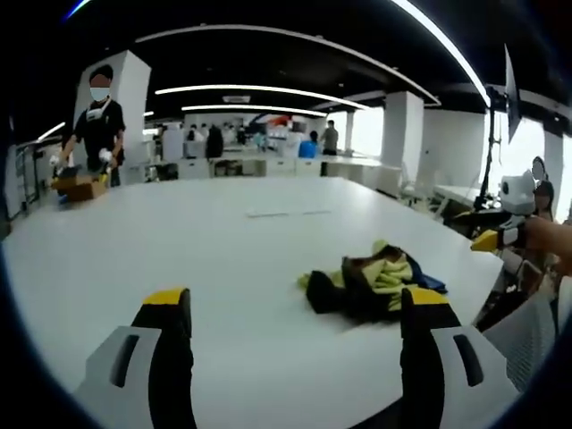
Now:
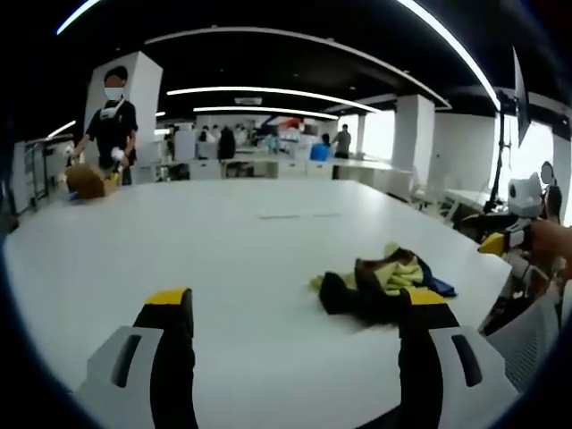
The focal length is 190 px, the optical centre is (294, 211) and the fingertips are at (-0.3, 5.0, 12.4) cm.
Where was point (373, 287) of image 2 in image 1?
[361, 285]
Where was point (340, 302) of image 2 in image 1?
[328, 301]
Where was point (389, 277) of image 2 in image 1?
[377, 275]
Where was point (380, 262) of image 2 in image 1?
[368, 259]
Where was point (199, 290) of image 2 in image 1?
[195, 289]
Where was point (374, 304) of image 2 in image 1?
[360, 301]
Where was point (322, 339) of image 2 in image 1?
[311, 338]
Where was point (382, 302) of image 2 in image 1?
[371, 300]
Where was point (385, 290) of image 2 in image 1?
[373, 288]
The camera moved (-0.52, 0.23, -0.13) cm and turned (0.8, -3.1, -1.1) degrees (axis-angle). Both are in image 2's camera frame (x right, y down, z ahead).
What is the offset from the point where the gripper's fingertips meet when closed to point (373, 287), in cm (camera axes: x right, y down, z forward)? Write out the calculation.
Same point in image 1: (361, 285)
Lens distortion: too large to triangulate
Estimated depth ≈ 25.2 cm
Right of the camera ≈ 11.9 cm
Down from the camera ≈ 11.4 cm
From the fingertips = (right, down, depth) - fingertips = (11.9, 11.4, 25.2) - (-0.3, 5.0, 12.4) = (12.2, 6.4, 12.8) cm
If I closed now, would that point be between the fingertips? no
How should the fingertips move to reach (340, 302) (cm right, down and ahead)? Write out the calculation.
Same point in image 1: (328, 301)
Lens distortion: small
With the camera's turn undone = (328, 301) rotated by (-0.8, 3.1, 1.1) degrees = (337, 306)
Shift in y = 306 - 302 = 4 px, too small to triangulate
Estimated depth ≈ 26.1 cm
Right of the camera ≈ 7.0 cm
Down from the camera ≈ 13.9 cm
From the fingertips = (right, down, depth) - fingertips = (7.0, 13.9, 26.1) - (-0.3, 5.0, 12.4) = (7.3, 8.9, 13.7) cm
If I closed now, would that point be between the fingertips? no
